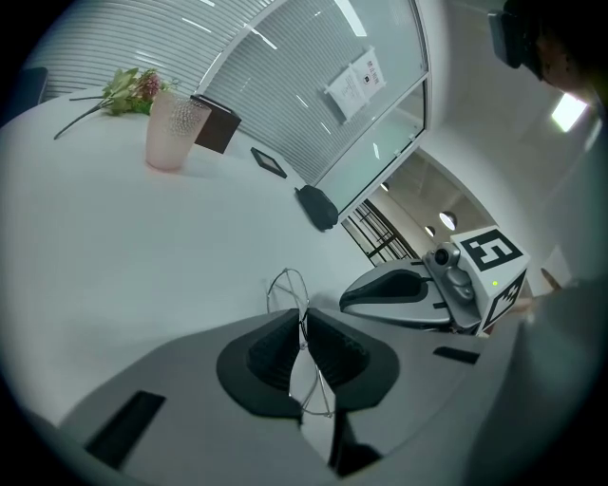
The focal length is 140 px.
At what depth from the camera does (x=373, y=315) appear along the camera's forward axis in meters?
0.113

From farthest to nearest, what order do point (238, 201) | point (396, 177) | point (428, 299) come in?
1. point (396, 177)
2. point (238, 201)
3. point (428, 299)

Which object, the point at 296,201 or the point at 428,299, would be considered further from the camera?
the point at 296,201

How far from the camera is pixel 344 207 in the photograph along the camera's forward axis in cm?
206.2

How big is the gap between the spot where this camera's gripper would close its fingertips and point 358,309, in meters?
0.047

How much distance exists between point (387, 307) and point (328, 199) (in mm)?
315

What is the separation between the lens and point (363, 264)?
42.7cm

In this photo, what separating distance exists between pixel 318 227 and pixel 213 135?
13.52 inches

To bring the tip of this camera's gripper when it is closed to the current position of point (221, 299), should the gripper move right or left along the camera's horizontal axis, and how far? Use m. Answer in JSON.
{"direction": "left", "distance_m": 0.078}

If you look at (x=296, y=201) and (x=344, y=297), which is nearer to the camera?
(x=344, y=297)

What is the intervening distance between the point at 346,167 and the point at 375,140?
46.0 centimetres

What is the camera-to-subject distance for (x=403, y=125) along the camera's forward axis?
1.238 metres

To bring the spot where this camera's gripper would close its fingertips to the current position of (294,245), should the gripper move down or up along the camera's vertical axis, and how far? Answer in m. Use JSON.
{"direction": "up", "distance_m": 0.046}

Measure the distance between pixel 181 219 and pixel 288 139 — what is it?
93.4 cm

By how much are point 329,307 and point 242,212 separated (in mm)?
192

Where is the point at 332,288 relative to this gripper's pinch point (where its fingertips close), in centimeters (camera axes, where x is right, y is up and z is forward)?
(4.3, -2.7, 12.3)

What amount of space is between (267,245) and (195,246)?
94 mm

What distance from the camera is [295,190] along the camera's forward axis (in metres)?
0.477

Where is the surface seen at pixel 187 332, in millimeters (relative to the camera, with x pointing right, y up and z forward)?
(-81, -65, 74)

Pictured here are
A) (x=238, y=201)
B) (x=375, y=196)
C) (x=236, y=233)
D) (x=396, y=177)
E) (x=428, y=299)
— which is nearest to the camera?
(x=428, y=299)

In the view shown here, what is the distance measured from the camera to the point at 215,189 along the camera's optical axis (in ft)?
0.654

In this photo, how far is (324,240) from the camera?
13.53 inches

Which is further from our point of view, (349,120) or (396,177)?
(396,177)

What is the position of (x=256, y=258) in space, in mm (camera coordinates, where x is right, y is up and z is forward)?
(-56, -22, 169)

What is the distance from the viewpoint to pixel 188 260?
109mm

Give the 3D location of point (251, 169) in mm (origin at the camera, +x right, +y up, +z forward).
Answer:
(-140, 195, 355)

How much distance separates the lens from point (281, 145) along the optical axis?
830mm
